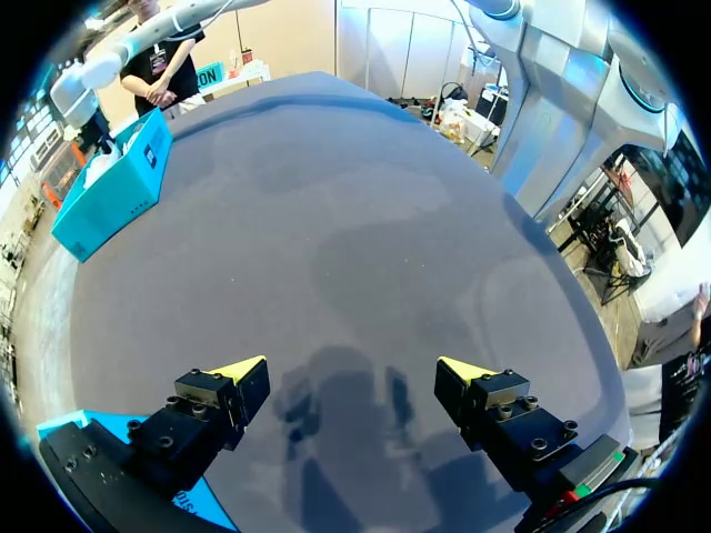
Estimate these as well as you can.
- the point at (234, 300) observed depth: 0.257 meters
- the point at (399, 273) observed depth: 0.280 meters
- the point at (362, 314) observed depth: 0.255 meters
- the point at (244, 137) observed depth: 0.447 meters
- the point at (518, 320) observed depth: 0.251 meters
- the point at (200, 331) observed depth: 0.235 meters
